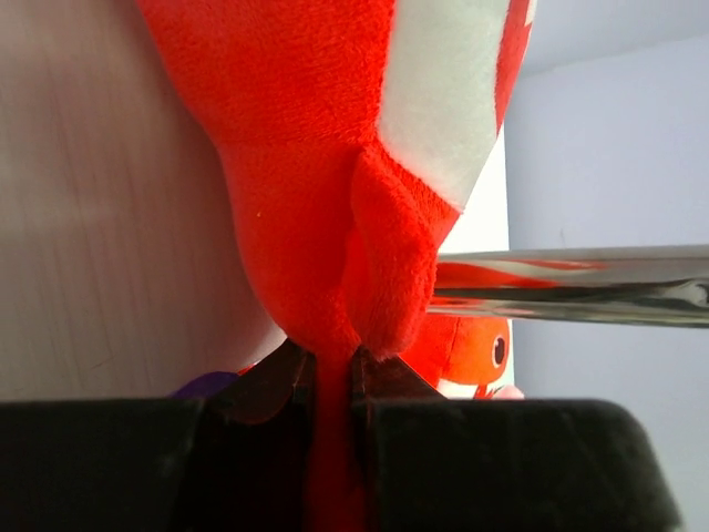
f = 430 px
less depth (point 499,247 vs point 40,71)	point 40,71
measured depth of point 520,162	70.8 centimetres
depth to point 382,366	9.5 centimetres
distance from camera to point 50,318	10.2 centimetres
point 194,341 distance from viewpoint	13.5 centimetres
point 589,21 camera range	51.0 centimetres
